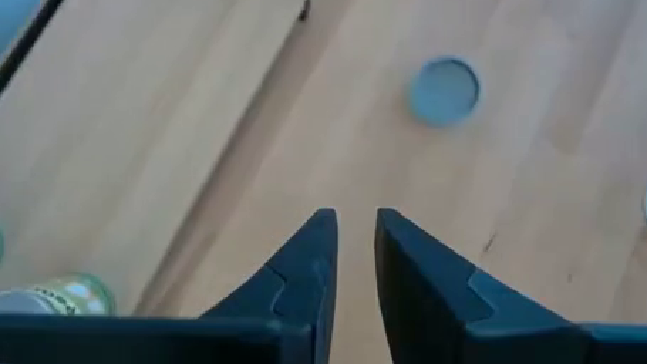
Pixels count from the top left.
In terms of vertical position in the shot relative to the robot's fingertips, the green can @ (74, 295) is further down.
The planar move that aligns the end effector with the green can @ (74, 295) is 183 mm to the left and 159 mm down.
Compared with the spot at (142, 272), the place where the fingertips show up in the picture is higher.
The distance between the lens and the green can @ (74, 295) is 334 mm.
